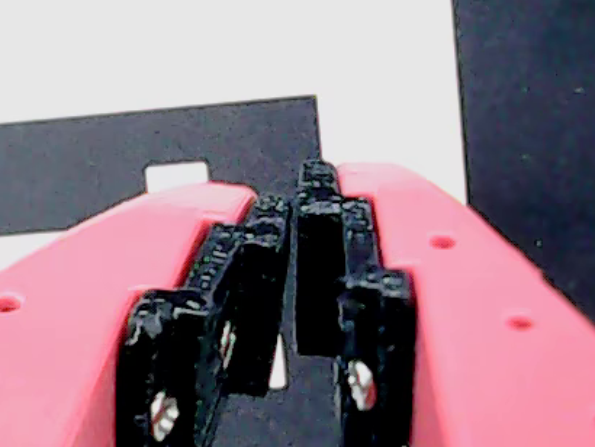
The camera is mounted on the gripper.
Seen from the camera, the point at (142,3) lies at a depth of 7.7 centimeters.
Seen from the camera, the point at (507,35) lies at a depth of 7.5 centimeters.
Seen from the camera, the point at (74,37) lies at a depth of 7.7 centimeters.
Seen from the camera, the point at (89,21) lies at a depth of 7.7 centimeters.
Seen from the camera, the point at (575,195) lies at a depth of 7.7 centimeters.
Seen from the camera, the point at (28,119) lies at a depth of 7.8 centimeters.
